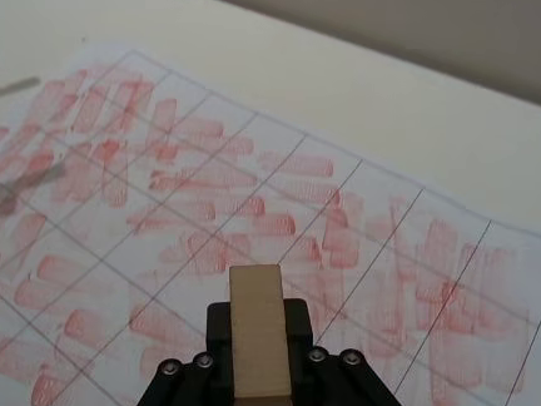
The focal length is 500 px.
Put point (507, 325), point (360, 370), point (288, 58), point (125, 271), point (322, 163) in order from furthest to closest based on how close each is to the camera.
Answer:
point (288, 58) → point (322, 163) → point (125, 271) → point (507, 325) → point (360, 370)

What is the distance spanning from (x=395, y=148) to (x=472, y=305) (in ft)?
0.283

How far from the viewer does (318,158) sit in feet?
0.823

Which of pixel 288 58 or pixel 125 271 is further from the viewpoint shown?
pixel 288 58

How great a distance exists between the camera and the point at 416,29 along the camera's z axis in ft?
0.989

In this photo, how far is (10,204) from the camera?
0.795 feet

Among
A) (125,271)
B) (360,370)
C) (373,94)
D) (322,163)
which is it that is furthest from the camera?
(373,94)

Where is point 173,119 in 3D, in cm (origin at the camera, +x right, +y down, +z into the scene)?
(-5.5, -4.7, 27.4)

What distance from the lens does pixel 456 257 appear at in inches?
8.43

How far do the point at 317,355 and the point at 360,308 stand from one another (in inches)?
2.29

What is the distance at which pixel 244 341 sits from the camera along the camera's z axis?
0.503ft

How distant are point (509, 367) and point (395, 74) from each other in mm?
167

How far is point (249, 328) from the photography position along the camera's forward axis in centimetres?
15.5

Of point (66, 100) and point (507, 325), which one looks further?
point (66, 100)

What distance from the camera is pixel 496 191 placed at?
231 millimetres

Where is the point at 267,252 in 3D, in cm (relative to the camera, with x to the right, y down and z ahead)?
(-0.2, 2.2, 22.0)

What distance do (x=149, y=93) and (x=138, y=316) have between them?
0.141 m

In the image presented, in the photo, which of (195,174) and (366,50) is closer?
(195,174)

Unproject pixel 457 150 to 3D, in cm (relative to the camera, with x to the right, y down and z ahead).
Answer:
(9.2, -2.6, 24.7)

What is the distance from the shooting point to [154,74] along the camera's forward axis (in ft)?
0.975

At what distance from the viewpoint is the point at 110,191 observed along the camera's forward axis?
0.245m

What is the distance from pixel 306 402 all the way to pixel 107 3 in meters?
0.311

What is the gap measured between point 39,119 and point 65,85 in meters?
0.030
